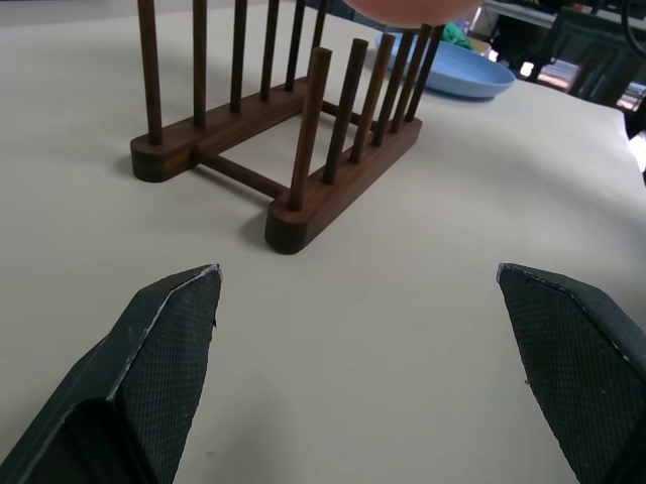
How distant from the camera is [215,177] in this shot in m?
0.251

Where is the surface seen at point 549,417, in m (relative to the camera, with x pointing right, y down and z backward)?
(0.046, 0.036, -0.080)

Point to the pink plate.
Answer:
[414,11]

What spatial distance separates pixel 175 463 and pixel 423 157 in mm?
315

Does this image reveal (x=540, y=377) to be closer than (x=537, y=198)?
Yes

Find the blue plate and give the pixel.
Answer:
(451, 76)

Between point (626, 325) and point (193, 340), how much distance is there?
8.0 centimetres

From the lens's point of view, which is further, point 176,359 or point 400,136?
point 400,136

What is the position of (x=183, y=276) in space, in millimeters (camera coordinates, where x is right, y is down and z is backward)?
(-30, 7, -85)

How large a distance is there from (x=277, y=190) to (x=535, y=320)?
0.539 ft

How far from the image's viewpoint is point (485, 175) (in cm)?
33.9

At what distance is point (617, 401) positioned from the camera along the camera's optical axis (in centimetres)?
6.2

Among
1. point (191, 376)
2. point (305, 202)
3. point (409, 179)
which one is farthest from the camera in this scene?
point (409, 179)

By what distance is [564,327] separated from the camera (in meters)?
0.075

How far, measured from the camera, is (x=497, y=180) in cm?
33.5

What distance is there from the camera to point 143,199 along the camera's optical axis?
0.222m

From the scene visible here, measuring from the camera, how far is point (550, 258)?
26.0 cm

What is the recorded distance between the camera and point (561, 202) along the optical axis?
1.079ft

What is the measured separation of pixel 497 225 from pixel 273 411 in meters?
0.212
